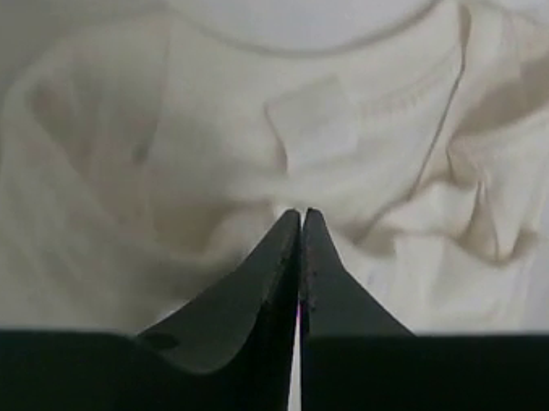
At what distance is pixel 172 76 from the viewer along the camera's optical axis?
6.64 inches

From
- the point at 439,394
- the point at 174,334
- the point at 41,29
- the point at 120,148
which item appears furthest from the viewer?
the point at 120,148

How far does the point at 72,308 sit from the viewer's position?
0.168 meters

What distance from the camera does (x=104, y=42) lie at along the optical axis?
154mm

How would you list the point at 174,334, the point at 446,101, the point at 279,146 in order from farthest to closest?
the point at 446,101
the point at 279,146
the point at 174,334

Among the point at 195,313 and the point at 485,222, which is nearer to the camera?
the point at 195,313

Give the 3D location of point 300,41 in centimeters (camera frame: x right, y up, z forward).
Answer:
(0.8, 5.0, 19.2)

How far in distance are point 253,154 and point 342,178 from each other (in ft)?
0.141

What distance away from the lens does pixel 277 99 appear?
0.194 metres

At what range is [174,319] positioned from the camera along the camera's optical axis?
88 mm

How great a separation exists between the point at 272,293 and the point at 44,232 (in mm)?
84

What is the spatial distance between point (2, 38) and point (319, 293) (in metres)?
0.093

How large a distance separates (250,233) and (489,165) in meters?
0.116

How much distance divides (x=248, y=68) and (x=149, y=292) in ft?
0.222

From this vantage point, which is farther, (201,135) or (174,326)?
(201,135)

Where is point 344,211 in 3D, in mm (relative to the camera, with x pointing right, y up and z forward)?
(25, -2, 230)

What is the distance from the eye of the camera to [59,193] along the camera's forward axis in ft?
0.518

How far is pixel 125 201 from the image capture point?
17.2 centimetres

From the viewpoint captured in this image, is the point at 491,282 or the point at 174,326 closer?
the point at 174,326

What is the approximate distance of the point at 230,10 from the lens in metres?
0.173

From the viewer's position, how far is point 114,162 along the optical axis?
0.166 meters

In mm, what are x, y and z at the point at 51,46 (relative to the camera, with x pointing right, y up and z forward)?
(-51, 36, 146)
